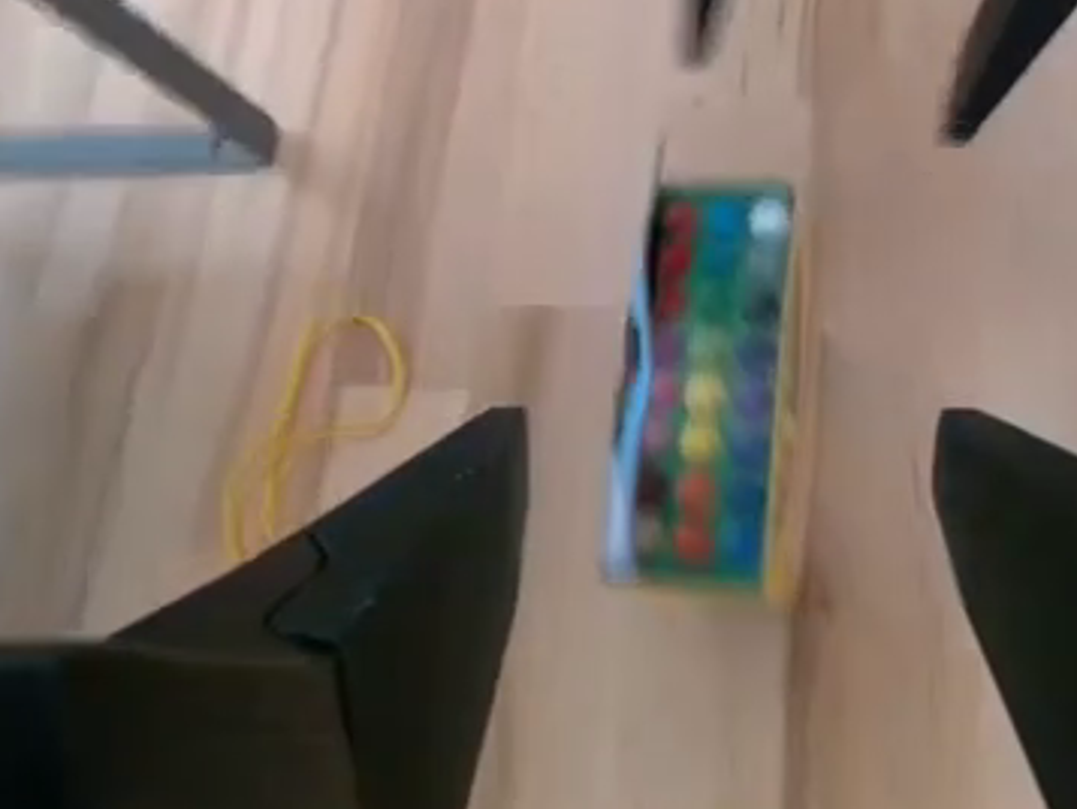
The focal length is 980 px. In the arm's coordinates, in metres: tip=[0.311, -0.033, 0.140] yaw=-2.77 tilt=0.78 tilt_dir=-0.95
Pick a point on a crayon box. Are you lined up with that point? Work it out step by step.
Crayon box: pixel (704, 390)
Spot straight below the gripper: (838, 596)
Offset right in the picture ≈ -0.013 m
Offset up in the picture ≈ 0.023 m
Picture right, in the arm's axes = (cos(yaw), sin(yaw)) = (cos(-2.77), sin(-2.77)) = (-0.932, -0.363)
Picture up, in the arm's axes = (-sin(yaw), cos(yaw)) = (0.363, -0.932)
Move = offset right * picture right + offset up * picture up = -0.013 * (-0.932, -0.363) + 0.023 * (0.363, -0.932) = (0.020, -0.017) m
New position = tip + move = (0.311, -0.033) + (0.020, -0.017) = (0.331, -0.050) m
Distance to move = sqrt(0.020^2 + (-0.017)^2) = 0.026 m
Lined up (within 0.02 m)? 0.026 >= 0.02, so no
